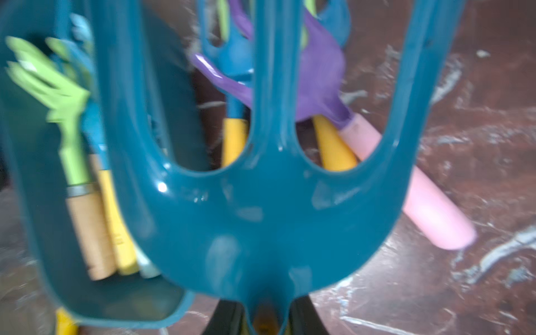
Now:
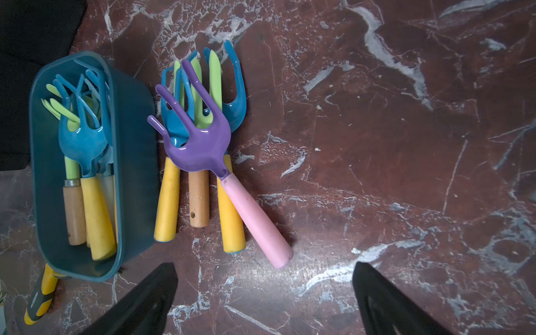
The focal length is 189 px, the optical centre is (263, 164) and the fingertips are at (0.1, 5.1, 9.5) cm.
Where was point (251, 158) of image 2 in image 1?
[361, 95]
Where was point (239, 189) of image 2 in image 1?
[378, 135]
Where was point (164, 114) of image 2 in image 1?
[212, 56]
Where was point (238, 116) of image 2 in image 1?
[340, 31]
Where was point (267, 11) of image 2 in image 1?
out of view
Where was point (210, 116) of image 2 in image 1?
[302, 35]
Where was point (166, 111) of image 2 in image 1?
[215, 50]
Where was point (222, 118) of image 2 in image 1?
[327, 34]
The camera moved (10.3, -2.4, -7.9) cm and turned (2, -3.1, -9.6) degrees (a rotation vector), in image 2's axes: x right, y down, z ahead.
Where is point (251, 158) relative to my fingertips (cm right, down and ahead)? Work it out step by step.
Same point in image 1: (361, 95)
Lens distortion: small
Corrected for the turn = (361, 95) rotated by (-2, 3.1, 9.6) degrees = (383, 119)
Shift in x = 383 - 251 = 132 px
Pixels from centre = 383 - 263 = 120 px
Depth = (focal length * move right - pixels from centre * move ahead) / shift = (189 * 10.3 - 120 * (-7.9)) / 132 = (1946.7 - (-948)) / 132 = 2894.7 / 132 = 21.9 cm
Right of the camera = (x - centre x) * depth / focal length = (251 - 263) * 21.9 / 189 = -1.4 cm
Down from the camera = (y - centre y) * depth / focal length = (158 - 164) * 21.9 / 189 = -0.7 cm
From the fingertips = (right, down, depth) - fingertips = (-1.4, -0.7, 21.9) - (0.1, 5.1, 9.5) = (-1.5, -5.8, 12.4) cm
Between the fingers? no
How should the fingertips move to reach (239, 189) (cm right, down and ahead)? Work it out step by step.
Same point in image 1: (378, 135)
Lens distortion: small
Corrected for the turn = (378, 135) rotated by (-2, 3.1, 9.6) degrees = (395, 162)
Shift in x = 395 - 239 = 156 px
Pixels from centre = 395 - 263 = 132 px
Depth = (focal length * move right - pixels from centre * move ahead) / shift = (189 * 10.3 - 132 * (-7.9)) / 156 = (1946.7 - (-1042.8)) / 156 = 2989.5 / 156 = 19.2 cm
Right of the camera = (x - centre x) * depth / focal length = (239 - 263) * 19.2 / 189 = -2.4 cm
Down from the camera = (y - centre y) * depth / focal length = (189 - 164) * 19.2 / 189 = 2.5 cm
From the fingertips = (right, down, depth) - fingertips = (-2.4, 2.5, 19.2) - (0.1, 5.1, 9.5) = (-2.5, -2.6, 9.7) cm
Between the fingers? no
